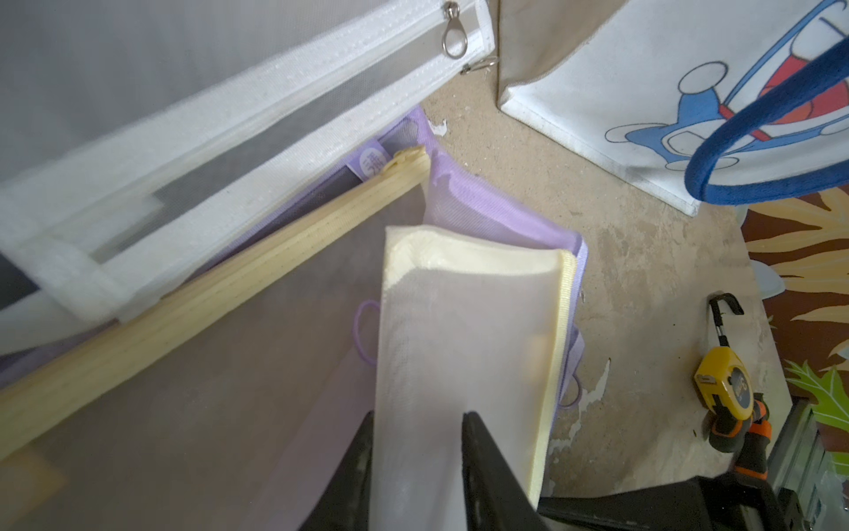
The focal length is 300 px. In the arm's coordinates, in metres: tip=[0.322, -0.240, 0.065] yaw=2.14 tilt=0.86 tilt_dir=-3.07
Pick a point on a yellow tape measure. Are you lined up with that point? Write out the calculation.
Yellow tape measure: at (726, 389)
Spot straight below the gripper: (415, 426)
Error right in the image: about 0.335 m
Error up in the image: about -0.011 m (measured in the arm's xy plane; from this camera angle, the point appears above the landing spot)
Image right, in the arm's axes = (cos(yaw), sin(yaw)) = (cos(2.14), sin(2.14)) = (-0.539, 0.842)
Image up, in the arm's axes = (-sin(yaw), cos(yaw)) = (-0.842, -0.539)
Move = error right * image right + error up * image up = 0.335 * (-0.539, 0.842) + (-0.011) * (-0.842, -0.539) = (-0.171, 0.288) m
Target = tip + move = (0.322, -0.240) + (-0.171, 0.288) = (0.151, 0.048) m
Length of the move = sqrt((-0.171)^2 + 0.288^2) = 0.335 m
Lined up (within 0.02 m)? 0.335 >= 0.02, so no
